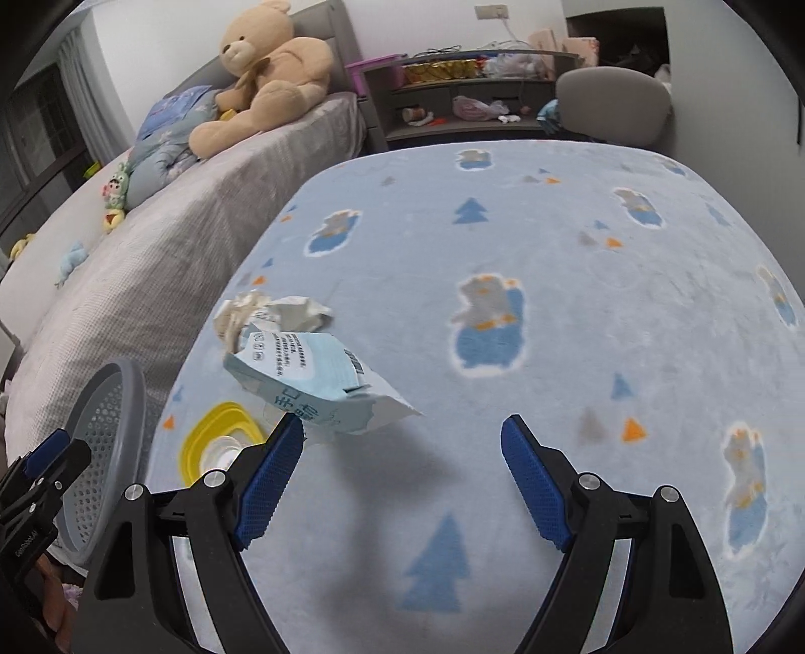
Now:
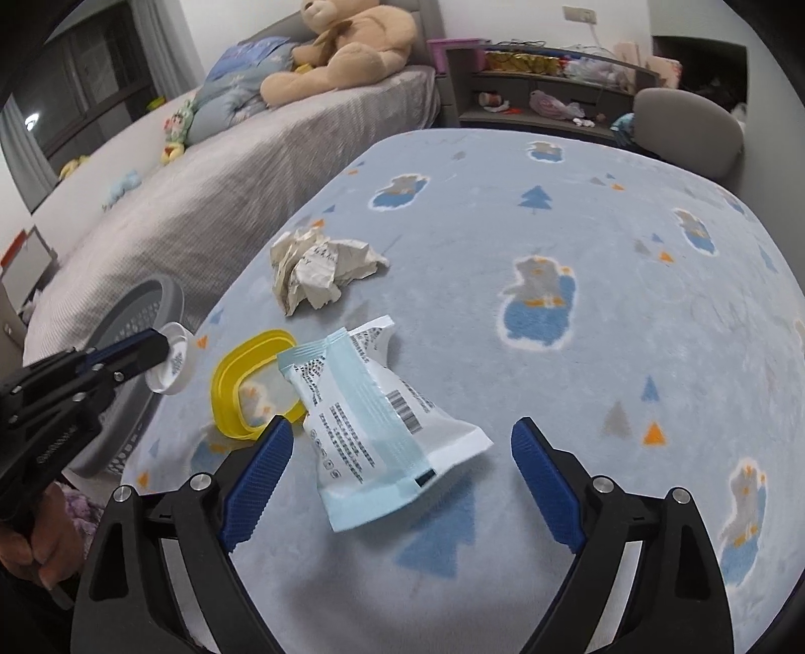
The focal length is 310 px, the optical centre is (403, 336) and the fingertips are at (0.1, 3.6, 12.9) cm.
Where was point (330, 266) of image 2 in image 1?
[274, 329]
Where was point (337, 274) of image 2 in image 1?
[282, 336]
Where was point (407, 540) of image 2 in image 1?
[406, 586]
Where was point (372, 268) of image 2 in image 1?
[316, 321]
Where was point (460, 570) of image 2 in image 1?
[464, 604]
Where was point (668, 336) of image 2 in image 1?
[629, 326]
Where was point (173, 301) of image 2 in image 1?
[134, 381]
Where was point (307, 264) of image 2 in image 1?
[251, 331]
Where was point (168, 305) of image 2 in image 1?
[130, 387]
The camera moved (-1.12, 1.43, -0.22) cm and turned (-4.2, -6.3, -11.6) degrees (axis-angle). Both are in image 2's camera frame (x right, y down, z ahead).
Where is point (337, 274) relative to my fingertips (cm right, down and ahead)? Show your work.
Match in image 1: (282, 336)
Lens distortion: small
Without the rotation = (282, 336) rotated by (4.2, 6.3, 11.6) degrees = (324, 294)
Disparity in y = 294 − 274 = 20 px
Pixels from centre = 294 − 336 = -42 px
Depth = (focal length × move down − pixels from centre × move ahead) ÷ disparity = (310 × 1.43 − (-42) × (-0.22)) ÷ 20 = (443.3 − 9.24) ÷ 20 = 434.06 ÷ 20 = 21.7 cm
Right of the camera ≈ -4.8 cm
Down from the camera ≈ -4.5 cm
Offset = (right, down, depth) − fingertips = (-4.8, -4.5, 21.7) − (0.1, 3.6, 12.9) = (-4.9, -8.1, 8.8) cm
Is that point where the fingertips would close? no
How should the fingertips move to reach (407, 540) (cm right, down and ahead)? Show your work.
Match in image 1: (406, 586)
Lens distortion: too large to triangulate
Depth by eye ≈ 12.5 cm
Right of the camera ≈ 0.2 cm
Down from the camera ≈ 9.7 cm
Offset = (right, down, depth) − fingertips = (0.2, 9.7, 12.5) − (0.1, 3.6, 12.9) = (0.1, 6.1, -0.4) cm
Is that point where the fingertips would close? no
